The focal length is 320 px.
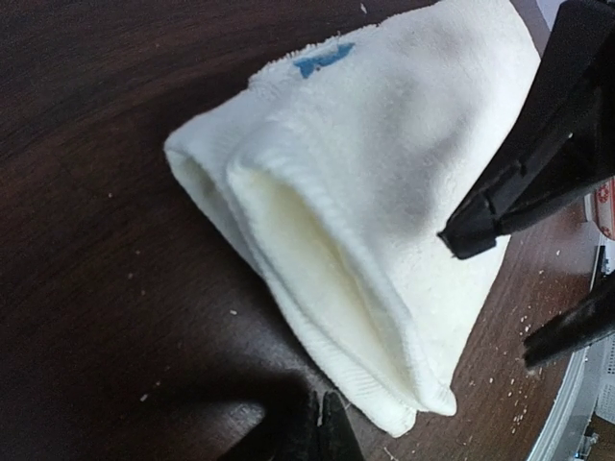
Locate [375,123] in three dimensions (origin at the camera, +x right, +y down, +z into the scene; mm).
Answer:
(19, -38, 98)

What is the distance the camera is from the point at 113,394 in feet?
0.212

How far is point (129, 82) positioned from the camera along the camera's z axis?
2.69 inches

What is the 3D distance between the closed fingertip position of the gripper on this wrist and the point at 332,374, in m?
0.013

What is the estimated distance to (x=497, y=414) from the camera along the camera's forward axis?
0.582 feet

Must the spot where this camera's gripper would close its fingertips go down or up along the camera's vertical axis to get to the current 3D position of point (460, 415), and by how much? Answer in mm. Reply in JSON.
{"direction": "down", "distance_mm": 43}

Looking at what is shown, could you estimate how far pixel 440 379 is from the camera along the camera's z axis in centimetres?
11.2

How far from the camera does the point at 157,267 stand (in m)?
0.073

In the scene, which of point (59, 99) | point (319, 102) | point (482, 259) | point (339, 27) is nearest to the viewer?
point (59, 99)

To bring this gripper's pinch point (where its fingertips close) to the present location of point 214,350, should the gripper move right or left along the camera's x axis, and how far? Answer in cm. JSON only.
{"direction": "left", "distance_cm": 2.8}

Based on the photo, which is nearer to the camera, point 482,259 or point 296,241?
point 296,241

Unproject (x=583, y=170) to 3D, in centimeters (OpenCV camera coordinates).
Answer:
(8.7, -2.3, 7.8)

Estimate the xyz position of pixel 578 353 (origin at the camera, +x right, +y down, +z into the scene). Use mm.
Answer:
(383, 165, 343)

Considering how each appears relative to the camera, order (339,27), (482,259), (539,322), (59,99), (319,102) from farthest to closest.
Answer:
(539,322), (482,259), (339,27), (319,102), (59,99)

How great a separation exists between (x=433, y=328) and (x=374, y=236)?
46 millimetres

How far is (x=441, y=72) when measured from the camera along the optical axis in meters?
0.117

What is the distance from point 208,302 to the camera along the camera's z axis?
0.080 meters

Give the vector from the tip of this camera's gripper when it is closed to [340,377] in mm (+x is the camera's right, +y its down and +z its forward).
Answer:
(7, -10, 1)

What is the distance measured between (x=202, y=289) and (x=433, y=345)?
0.277 feet

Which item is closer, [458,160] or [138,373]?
[138,373]

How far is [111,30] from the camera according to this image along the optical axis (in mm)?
64

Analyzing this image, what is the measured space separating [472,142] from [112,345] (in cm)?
14.8

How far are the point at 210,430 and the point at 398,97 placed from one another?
0.404 feet

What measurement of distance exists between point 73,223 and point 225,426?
0.224 feet

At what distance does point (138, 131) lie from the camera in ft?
0.231

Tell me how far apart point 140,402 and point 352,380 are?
0.063m

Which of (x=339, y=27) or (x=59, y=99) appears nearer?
(x=59, y=99)
